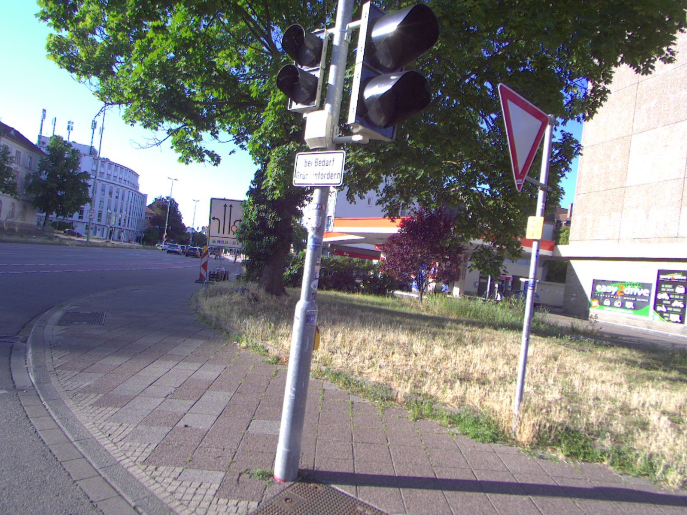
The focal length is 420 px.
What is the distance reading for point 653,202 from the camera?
21.8 metres

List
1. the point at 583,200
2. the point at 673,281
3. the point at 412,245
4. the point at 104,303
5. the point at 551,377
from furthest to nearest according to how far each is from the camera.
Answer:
the point at 583,200 > the point at 673,281 > the point at 412,245 > the point at 104,303 > the point at 551,377

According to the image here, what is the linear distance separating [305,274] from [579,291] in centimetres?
1735

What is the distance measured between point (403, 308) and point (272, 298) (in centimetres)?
476

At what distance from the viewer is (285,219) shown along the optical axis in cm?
1155

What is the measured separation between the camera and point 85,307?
841 cm

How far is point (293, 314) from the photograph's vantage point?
30.0ft

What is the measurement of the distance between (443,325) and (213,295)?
614cm

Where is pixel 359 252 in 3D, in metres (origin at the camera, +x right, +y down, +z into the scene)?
(1.81, -0.60, 48.52)

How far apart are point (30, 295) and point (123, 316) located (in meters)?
3.51

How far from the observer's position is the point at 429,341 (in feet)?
25.4

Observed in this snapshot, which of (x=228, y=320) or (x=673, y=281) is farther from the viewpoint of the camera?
(x=673, y=281)

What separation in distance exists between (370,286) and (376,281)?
60 cm

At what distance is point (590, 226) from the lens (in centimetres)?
2515

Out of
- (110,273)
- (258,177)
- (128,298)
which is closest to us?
(128,298)

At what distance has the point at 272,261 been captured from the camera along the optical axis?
11647mm

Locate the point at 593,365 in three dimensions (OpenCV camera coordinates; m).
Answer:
(4.46, 1.86, 7.61)

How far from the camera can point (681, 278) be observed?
1998 cm

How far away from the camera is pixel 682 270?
20017 mm

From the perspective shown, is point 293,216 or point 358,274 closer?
point 293,216

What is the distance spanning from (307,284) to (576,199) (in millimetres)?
18414

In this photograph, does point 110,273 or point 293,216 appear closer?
point 293,216

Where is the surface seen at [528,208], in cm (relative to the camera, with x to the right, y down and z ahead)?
(371, -95, 862)
